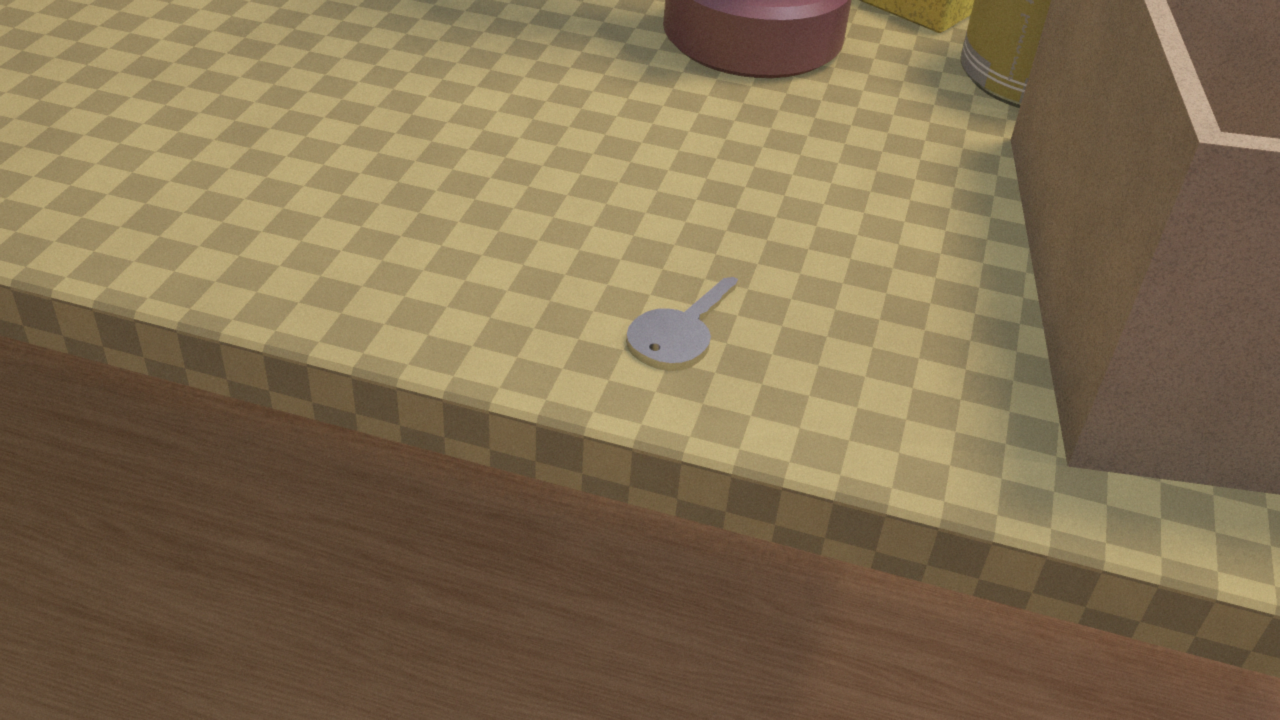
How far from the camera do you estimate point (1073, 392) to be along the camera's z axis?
1.346 ft

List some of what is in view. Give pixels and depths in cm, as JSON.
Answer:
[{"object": "key", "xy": [676, 332], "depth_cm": 43.8}]

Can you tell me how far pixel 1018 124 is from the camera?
54.4 centimetres

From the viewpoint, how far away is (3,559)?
4.379 feet

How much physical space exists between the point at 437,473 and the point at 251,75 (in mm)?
944

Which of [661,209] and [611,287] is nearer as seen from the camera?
[611,287]

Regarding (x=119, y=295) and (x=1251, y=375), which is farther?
(x=119, y=295)

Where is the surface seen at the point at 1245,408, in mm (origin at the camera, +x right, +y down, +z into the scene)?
(181, 15, 382)

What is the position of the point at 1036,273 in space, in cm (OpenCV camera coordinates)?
(14.9, -3.3, 47.9)

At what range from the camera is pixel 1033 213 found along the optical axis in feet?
1.628

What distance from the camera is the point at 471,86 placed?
562 mm

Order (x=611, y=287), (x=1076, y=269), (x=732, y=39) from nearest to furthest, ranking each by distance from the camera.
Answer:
(x=1076, y=269) → (x=611, y=287) → (x=732, y=39)

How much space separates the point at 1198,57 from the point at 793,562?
37.38 inches

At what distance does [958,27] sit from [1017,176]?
13.5 centimetres

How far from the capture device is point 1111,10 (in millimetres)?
424

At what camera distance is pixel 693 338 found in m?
0.437

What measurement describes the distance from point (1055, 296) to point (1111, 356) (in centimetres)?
7.5

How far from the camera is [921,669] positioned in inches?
51.24
